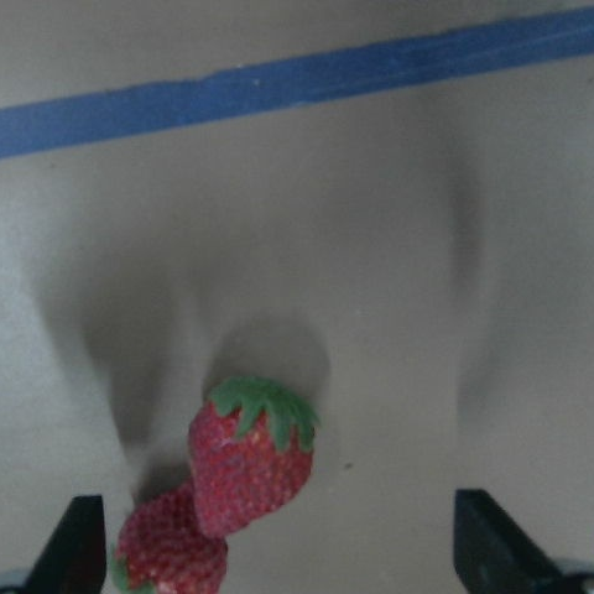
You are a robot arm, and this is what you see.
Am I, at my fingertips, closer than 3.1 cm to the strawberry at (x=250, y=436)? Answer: Nope
